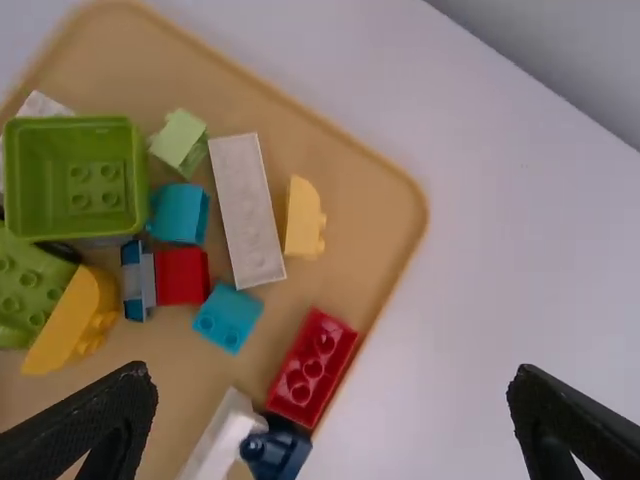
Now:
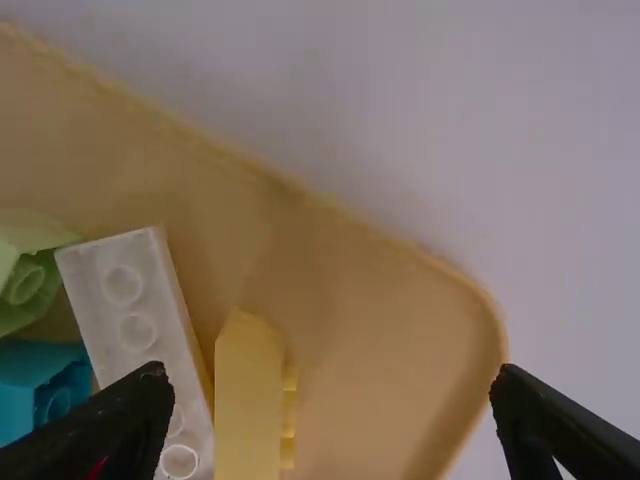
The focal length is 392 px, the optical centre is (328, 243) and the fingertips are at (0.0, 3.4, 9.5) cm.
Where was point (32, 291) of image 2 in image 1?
[196, 154]
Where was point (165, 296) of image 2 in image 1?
[258, 169]
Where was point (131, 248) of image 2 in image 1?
[243, 143]
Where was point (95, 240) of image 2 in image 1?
[226, 137]
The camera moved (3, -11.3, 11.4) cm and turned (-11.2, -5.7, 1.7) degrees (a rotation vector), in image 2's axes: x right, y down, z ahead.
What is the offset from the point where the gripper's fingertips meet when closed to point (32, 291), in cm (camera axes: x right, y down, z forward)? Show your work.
In image 1: (196, 154)
Lens distortion: small
With the camera's turn undone = (196, 154) rotated by (11.2, 5.7, -1.7) degrees = (227, 76)
Shift in y = 76 - 291 = -215 px
Pixels from centre = 76 - 243 = -167 px
Depth = (focal length * move down - pixels from centre * move ahead) / shift = (392 * (-11.3) - (-167) * 11.4) / (-215) = (-4429.6 - (-1903.8)) / (-215) = -2525.8 / (-215) = 11.7 cm
Right of the camera = (x - centre x) * depth / focal length = (32 - 328) * 11.7 / 392 = -8.8 cm
Down from the camera = (y - centre y) * depth / focal length = (291 - 243) * 11.7 / 392 = 1.4 cm
Offset = (right, down, depth) - fingertips = (-8.8, 1.4, 11.7) - (0.0, 3.4, 9.5) = (-8.8, -2.0, 2.2) cm
Would the fingertips close on that exact spot? no
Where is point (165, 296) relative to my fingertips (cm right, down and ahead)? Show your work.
In image 1: (258, 169)
Lens distortion: small
With the camera's turn undone = (258, 169) rotated by (11.2, 5.7, -1.7) degrees = (291, 89)
Shift in y = 89 - 296 = -207 px
Pixels from centre = 89 - 243 = -154 px
Depth = (focal length * move down - pixels from centre * move ahead) / shift = (392 * (-11.3) - (-154) * 11.4) / (-207) = (-4429.6 - (-1755.6)) / (-207) = -2674 / (-207) = 12.9 cm
Right of the camera = (x - centre x) * depth / focal length = (165 - 328) * 12.9 / 392 = -5.4 cm
Down from the camera = (y - centre y) * depth / focal length = (296 - 243) * 12.9 / 392 = 1.7 cm
Offset = (right, down, depth) - fingertips = (-5.4, 1.7, 12.9) - (0.0, 3.4, 9.5) = (-5.4, -1.7, 3.4) cm
Would the fingertips close on that exact spot? no
